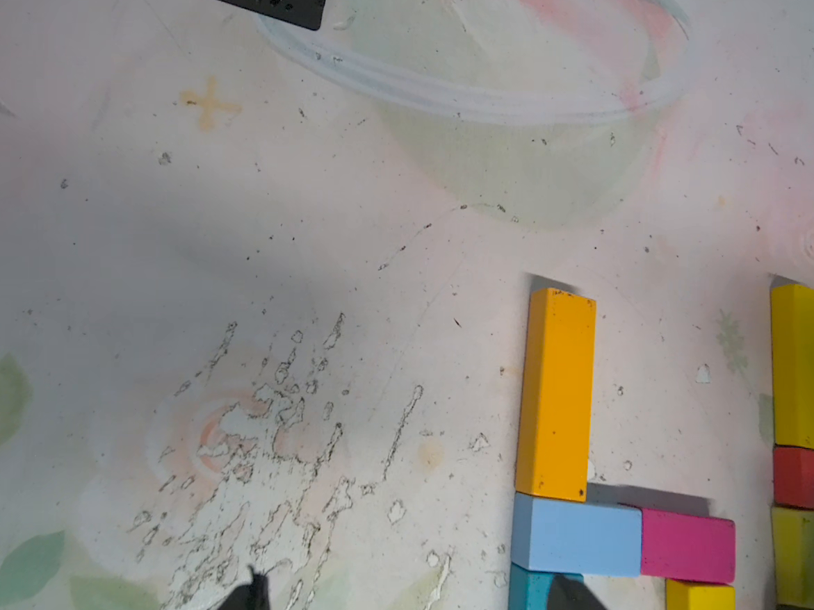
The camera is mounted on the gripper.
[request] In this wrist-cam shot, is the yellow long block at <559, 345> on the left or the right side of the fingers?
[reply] right
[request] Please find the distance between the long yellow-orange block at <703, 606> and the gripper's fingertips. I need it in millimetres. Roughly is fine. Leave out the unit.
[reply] 207
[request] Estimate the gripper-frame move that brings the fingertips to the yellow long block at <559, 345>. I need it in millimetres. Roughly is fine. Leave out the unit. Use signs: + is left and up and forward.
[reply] [-69, -23, 125]
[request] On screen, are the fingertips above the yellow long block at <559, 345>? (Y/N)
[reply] N
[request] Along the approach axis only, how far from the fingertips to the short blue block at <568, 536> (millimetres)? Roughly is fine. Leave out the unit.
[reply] 80
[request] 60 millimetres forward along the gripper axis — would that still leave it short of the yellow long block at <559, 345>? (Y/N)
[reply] Y
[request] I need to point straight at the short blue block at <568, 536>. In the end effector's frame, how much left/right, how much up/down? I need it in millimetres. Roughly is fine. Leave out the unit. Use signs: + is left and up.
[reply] [-69, -87]
